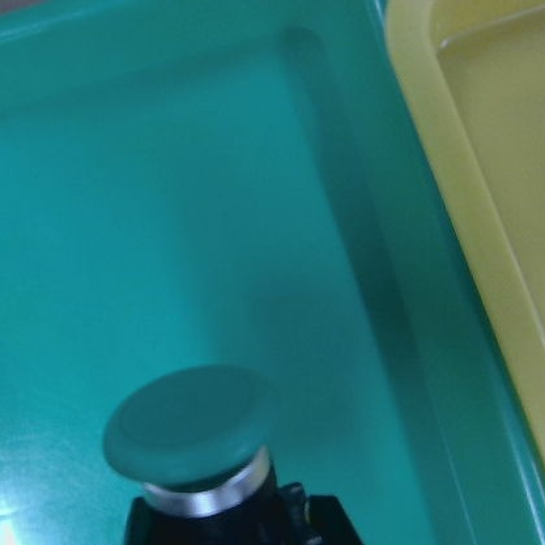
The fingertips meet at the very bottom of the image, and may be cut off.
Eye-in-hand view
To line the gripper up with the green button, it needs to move 11 millimetres to the left.
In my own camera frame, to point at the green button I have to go up.
